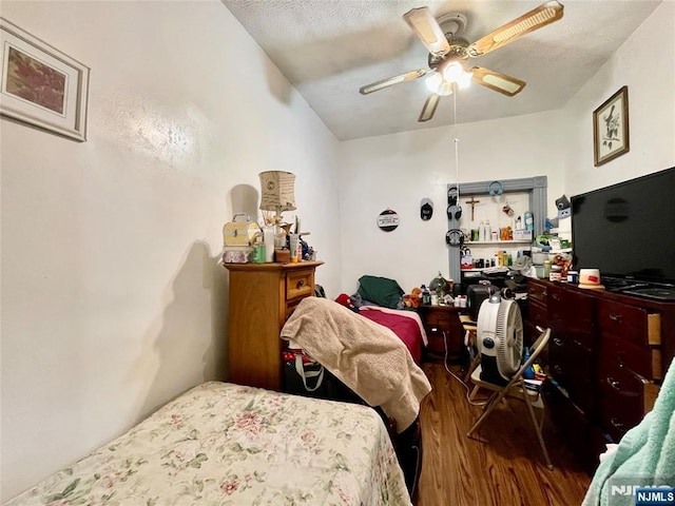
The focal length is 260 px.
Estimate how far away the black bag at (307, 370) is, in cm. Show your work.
Edge pixels: (300, 351), (300, 394)
Physical size ≈ 20.5 cm
Size in pixels = 394 - 351 = 43 px
Depth = focal length * physical size / size in pixels = 260 * 20.5 / 43 = 124.0 cm
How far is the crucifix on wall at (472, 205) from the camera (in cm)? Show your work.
Edge pixels: (477, 199), (470, 220)
Physical size ≈ 28.7 cm
Size in pixels = sqrt((477 - 470)^2 + (220 - 199)^2) = 22 px
Depth = focal length * physical size / size in pixels = 260 * 28.7 / 22 = 339.2 cm
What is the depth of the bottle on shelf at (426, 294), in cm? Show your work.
Edge pixels: (425, 285), (427, 305)
Physical size ≈ 25.0 cm
Size in pixels = sqrt((427 - 425)^2 + (305 - 285)^2) = 20 px
Depth = focal length * physical size / size in pixels = 260 * 25.0 / 20 = 325.0 cm
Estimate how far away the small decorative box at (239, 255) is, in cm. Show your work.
Edge pixels: (222, 254), (251, 254)
Physical size ≈ 15.2 cm
Size in pixels = 251 - 222 = 29 px
Depth = focal length * physical size / size in pixels = 260 * 15.2 / 29 = 136.3 cm
